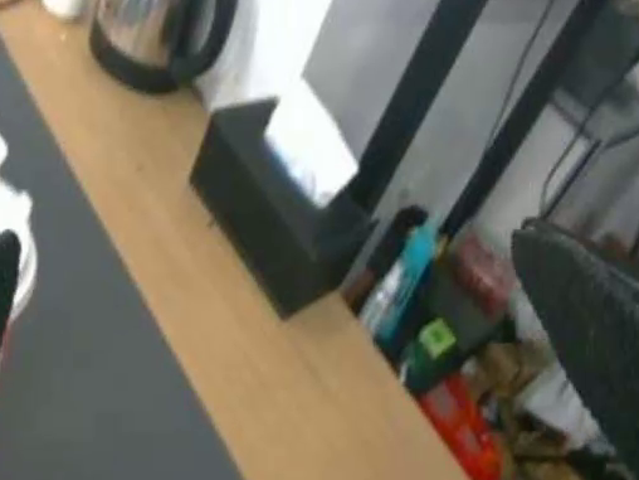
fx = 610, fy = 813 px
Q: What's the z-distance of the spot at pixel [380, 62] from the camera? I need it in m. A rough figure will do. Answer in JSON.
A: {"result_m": 0.96}
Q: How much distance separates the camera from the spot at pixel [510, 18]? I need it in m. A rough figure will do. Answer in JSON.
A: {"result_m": 1.10}
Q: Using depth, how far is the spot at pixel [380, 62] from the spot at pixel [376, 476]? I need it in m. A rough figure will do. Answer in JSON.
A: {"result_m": 0.47}
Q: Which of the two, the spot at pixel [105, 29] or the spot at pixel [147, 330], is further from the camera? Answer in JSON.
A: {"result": "spot at pixel [105, 29]"}
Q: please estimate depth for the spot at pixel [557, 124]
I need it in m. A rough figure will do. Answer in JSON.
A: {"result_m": 1.73}
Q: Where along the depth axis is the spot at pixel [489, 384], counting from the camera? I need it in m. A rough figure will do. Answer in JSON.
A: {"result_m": 1.95}
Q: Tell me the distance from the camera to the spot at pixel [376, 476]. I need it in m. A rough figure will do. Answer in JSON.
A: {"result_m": 0.72}
